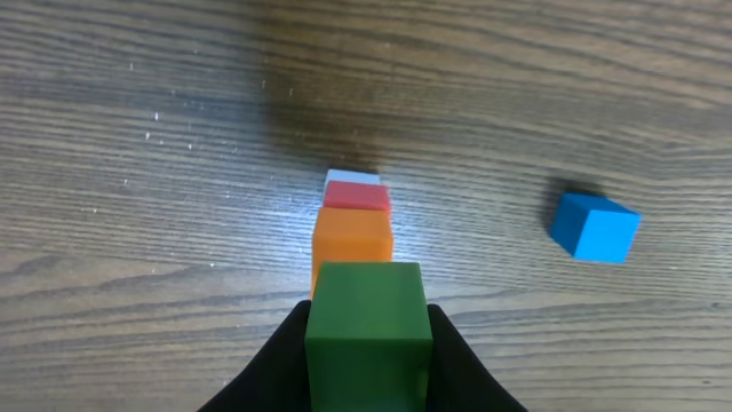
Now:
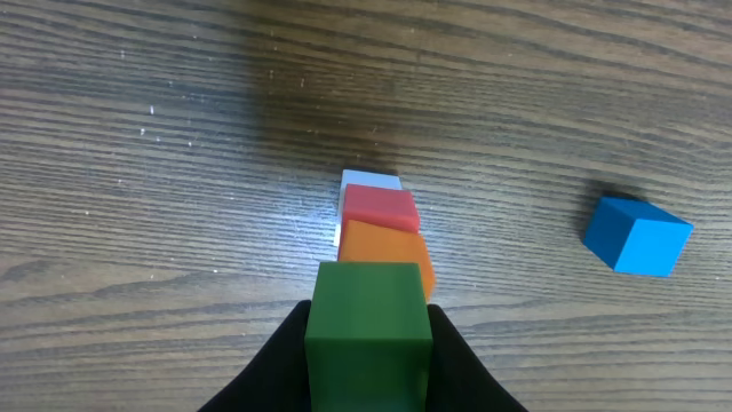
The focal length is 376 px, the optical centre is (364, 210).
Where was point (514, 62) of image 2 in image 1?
[478, 72]
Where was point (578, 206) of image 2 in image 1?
[542, 201]
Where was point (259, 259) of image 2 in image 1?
[252, 253]
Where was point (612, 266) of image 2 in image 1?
[573, 255]
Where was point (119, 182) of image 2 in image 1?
[125, 182]
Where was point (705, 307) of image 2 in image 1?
[665, 295]
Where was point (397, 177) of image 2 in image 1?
[377, 176]
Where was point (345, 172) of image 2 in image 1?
[330, 171]
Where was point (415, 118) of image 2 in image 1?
[392, 122]
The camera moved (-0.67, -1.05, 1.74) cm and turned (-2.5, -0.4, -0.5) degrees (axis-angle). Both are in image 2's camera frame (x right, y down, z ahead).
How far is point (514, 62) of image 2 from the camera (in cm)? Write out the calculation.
Same point in image 1: (478, 72)
Lens distortion: small
Without the rotation = (478, 72) rotated by (2.5, 0.4, 0.5) degrees = (484, 54)
Disparity in x = 484 - 514 = -30 px
Pixels from centre = 484 - 364 = 120 px
Depth = (focal length × move right - pixels from centre × move ahead) / disparity = (376 × (-0.67) - 120 × 1.74) / (-30) = (-251.92 - 208.8) / (-30) = -460.72 / (-30) = 15.4 cm
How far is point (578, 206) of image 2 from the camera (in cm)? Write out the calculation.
Same point in image 1: (542, 201)
Lens distortion: small
Without the rotation = (542, 201) rotated by (2.5, 0.4, 0.5) degrees = (546, 186)
Disparity in x = 546 - 578 = -32 px
Pixels from centre = 546 - 364 = 182 px
Depth = (focal length × move right - pixels from centre × move ahead) / disparity = (376 × (-0.67) - 182 × 1.74) / (-32) = (-251.92 - 316.68) / (-32) = -568.6 / (-32) = 17.8 cm
